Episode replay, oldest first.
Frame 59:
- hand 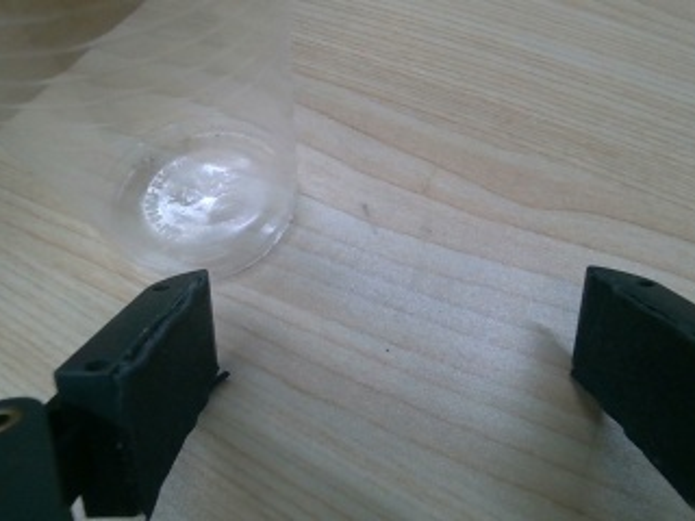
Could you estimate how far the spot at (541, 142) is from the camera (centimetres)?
13.3 cm
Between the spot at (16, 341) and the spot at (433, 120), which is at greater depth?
The spot at (433, 120)
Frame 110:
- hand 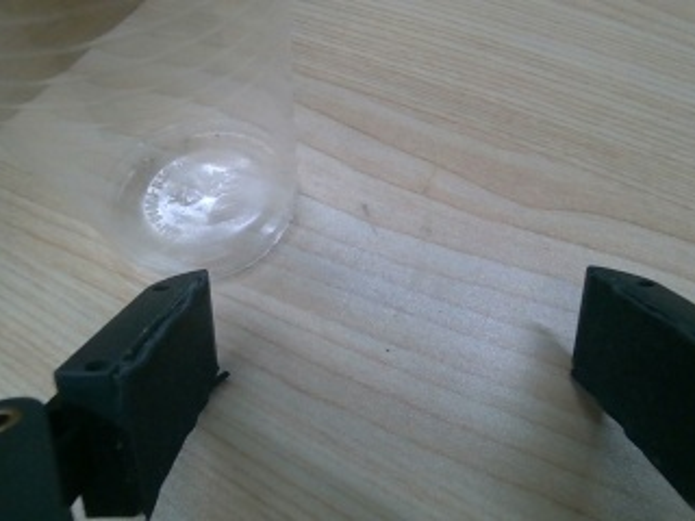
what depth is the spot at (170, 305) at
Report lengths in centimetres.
7.3 cm
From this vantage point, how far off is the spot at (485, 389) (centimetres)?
9.9 cm
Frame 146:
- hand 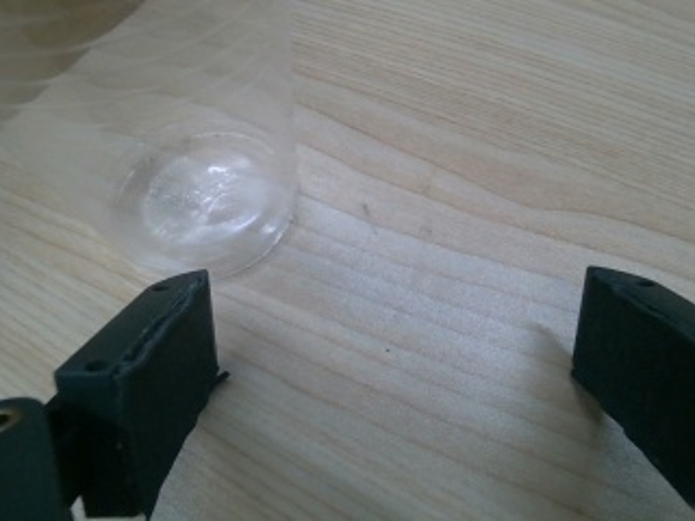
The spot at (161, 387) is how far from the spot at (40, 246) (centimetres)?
7.6 cm
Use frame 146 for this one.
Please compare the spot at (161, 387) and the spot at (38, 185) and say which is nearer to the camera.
The spot at (161, 387)
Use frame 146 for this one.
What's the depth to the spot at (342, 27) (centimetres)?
15.9 cm
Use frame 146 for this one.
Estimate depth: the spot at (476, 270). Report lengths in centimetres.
11.3 cm
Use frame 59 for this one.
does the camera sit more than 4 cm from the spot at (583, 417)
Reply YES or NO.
YES
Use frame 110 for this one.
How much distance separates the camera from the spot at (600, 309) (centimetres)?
7.9 cm
